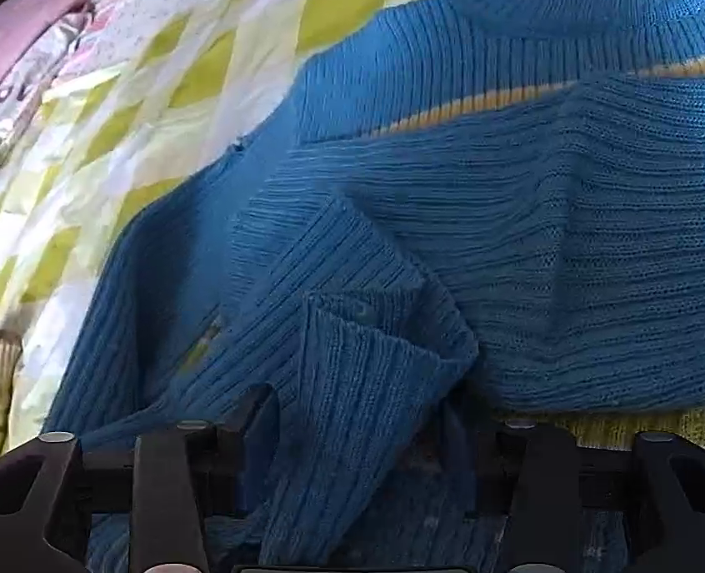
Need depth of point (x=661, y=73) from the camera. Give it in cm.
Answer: About 16.4 centimetres
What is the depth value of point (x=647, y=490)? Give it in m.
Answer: About 0.074 metres
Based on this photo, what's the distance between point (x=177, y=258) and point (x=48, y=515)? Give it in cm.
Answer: About 20.1 centimetres
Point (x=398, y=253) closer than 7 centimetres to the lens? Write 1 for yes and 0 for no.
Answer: 0
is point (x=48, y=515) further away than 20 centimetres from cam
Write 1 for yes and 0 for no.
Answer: 0
